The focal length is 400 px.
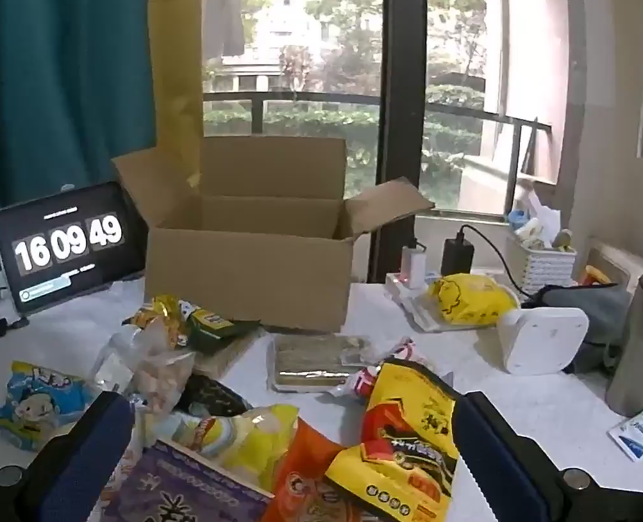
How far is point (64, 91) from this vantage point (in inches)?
20.39

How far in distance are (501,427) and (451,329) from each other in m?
0.475

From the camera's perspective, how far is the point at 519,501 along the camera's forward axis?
6.5 cm

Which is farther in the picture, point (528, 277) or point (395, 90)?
point (395, 90)

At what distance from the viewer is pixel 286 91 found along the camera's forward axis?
1.912 metres

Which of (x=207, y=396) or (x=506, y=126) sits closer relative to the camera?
(x=207, y=396)

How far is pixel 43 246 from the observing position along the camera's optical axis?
1.692 ft

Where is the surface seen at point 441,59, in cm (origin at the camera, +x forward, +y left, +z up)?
(205.5, -72.7, 119.2)

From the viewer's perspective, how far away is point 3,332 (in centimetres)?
41.8

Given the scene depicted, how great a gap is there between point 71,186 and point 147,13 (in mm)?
321

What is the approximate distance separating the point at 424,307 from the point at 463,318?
0.261ft

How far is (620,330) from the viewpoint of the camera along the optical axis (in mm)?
427

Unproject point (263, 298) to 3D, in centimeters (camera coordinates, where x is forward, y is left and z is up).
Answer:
(48.8, 7.2, -4.6)

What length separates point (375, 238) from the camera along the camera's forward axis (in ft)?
2.517

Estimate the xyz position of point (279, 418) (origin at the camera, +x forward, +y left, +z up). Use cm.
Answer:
(29.5, 3.2, -12.5)

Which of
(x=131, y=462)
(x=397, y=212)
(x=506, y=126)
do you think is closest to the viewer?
(x=131, y=462)

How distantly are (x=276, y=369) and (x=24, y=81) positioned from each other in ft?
2.053

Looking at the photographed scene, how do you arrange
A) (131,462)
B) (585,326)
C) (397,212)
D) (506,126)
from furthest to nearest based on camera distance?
(506,126) → (397,212) → (585,326) → (131,462)

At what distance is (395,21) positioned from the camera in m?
0.618

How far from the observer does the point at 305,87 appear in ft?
6.252

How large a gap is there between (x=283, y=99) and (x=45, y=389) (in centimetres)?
189.3

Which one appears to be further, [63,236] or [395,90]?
[395,90]

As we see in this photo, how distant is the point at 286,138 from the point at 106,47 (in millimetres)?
356
